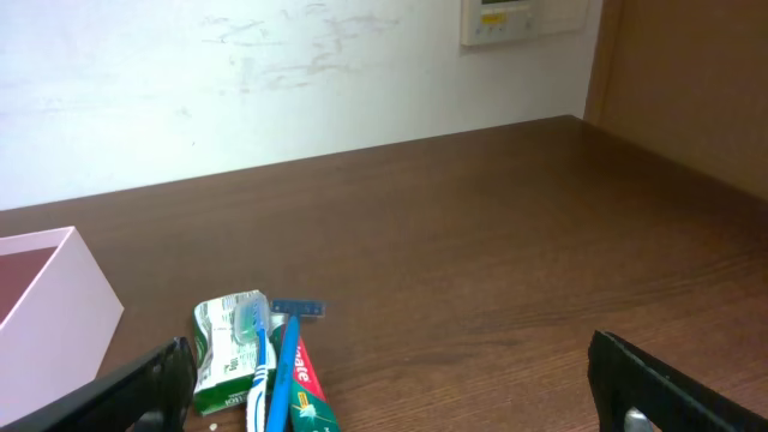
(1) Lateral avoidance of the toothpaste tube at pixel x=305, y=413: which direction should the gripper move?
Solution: right
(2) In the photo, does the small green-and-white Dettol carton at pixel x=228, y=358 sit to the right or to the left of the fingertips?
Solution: left
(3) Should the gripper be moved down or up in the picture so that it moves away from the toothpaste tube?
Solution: up
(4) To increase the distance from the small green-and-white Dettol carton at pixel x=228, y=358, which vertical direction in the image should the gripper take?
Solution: up
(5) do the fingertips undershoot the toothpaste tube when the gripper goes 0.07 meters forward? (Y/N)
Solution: Y
